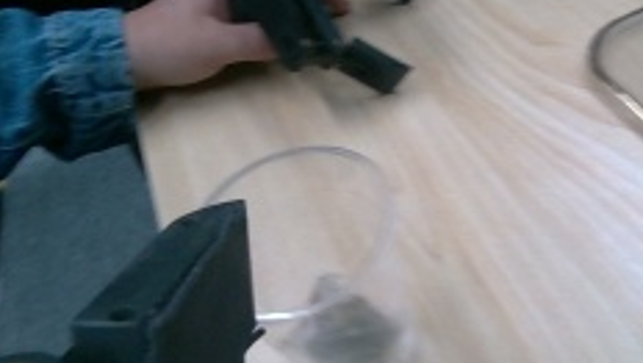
By my estimate, the spot at [220, 84] is 427 millimetres from the camera.
Looking at the spot at [18, 29] and the spot at [455, 175], what sits nearer the lens is the spot at [455, 175].
Relative to the camera, the spot at [139, 211] sits at a depth of 1369 millimetres.
The scene depth at the spot at [115, 56] is 382 millimetres.
